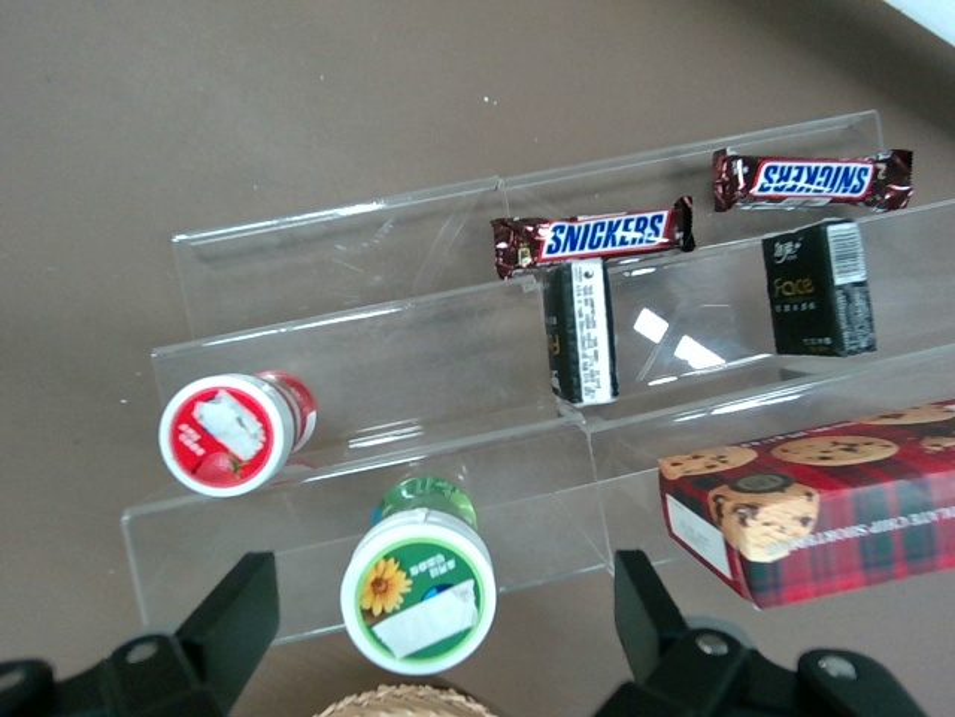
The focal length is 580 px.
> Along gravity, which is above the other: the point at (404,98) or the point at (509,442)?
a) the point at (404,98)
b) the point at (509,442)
b
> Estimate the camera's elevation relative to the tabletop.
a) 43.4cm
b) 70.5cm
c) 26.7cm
a
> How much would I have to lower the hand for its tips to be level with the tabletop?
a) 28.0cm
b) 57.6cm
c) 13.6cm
a
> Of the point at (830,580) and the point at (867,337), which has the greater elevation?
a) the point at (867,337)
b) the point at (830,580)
b
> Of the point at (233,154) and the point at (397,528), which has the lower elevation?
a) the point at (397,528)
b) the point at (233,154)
b
